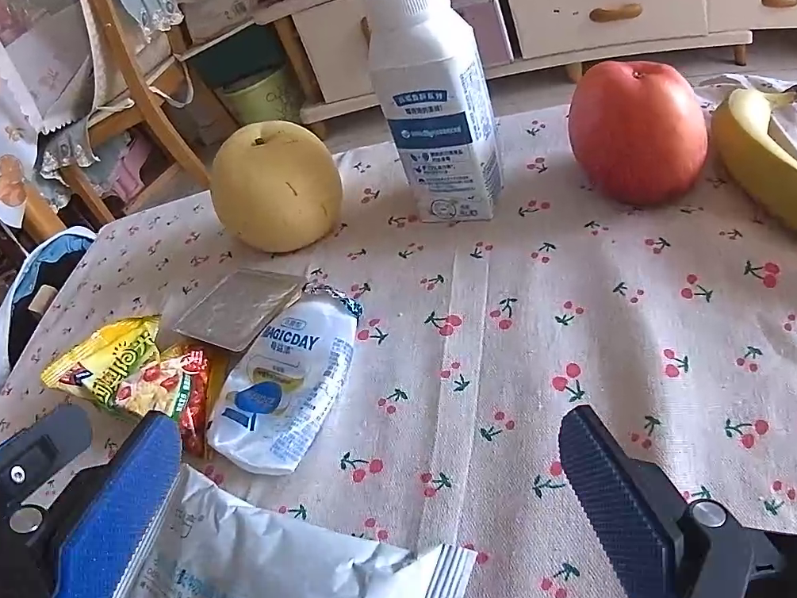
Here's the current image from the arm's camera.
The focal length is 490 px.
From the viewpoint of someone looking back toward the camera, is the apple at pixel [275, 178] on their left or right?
right
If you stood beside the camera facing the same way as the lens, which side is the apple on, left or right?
left
